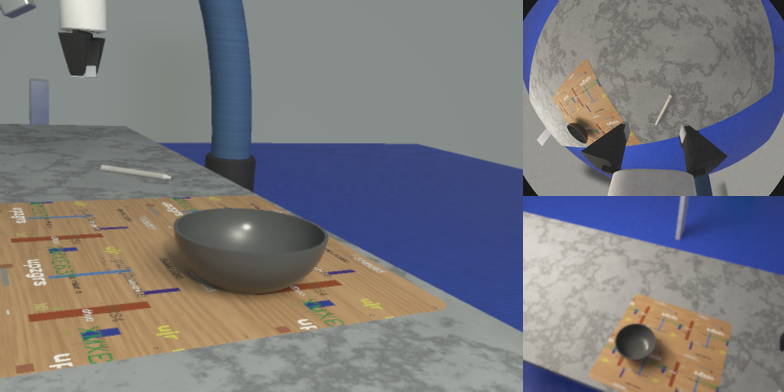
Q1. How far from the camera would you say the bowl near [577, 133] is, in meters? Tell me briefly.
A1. Close to 0.377 metres.

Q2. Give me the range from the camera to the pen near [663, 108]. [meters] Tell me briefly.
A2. That's 0.262 metres.

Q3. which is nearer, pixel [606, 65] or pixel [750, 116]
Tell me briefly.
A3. That would be pixel [606, 65].

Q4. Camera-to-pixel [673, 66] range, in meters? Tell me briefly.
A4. Pixel [673, 66] sits about 0.214 metres away.

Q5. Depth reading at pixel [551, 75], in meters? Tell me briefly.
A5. Its depth is about 0.239 metres.

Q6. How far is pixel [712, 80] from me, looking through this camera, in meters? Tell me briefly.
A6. Pixel [712, 80] sits about 0.219 metres away.

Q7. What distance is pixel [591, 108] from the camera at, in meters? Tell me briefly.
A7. About 0.298 metres.

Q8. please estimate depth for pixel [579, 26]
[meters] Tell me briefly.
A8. That's 0.160 metres.

